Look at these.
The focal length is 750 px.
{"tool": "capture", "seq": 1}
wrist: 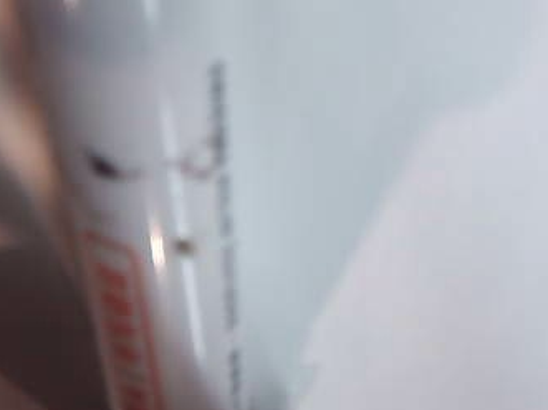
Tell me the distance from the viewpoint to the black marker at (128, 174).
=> about 2.8 inches
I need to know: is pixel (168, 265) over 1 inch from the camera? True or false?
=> true
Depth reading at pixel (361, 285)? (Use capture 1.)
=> about 3.4 inches
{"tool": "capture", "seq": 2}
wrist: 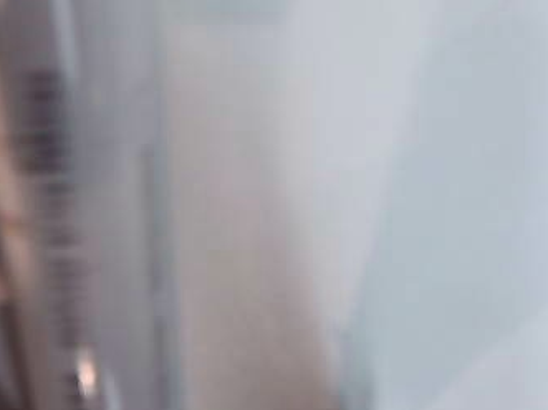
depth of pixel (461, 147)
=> about 3.1 inches
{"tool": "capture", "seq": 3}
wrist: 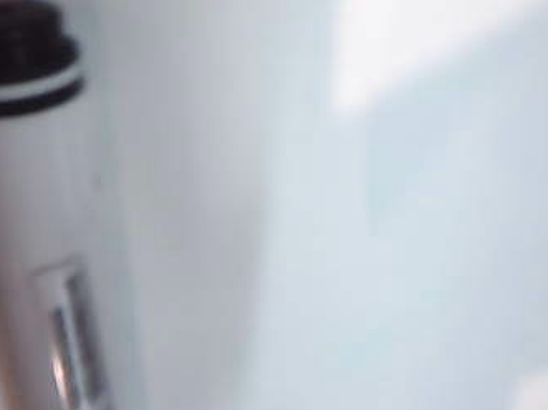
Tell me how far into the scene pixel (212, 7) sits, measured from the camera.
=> about 3.8 inches
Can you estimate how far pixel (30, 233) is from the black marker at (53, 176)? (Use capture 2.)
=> about 0.3 inches
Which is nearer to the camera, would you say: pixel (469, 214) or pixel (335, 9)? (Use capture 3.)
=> pixel (335, 9)
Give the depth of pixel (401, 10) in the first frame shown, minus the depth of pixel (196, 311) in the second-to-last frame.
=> -1.0 inches
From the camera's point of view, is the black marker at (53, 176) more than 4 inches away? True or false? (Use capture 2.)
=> false
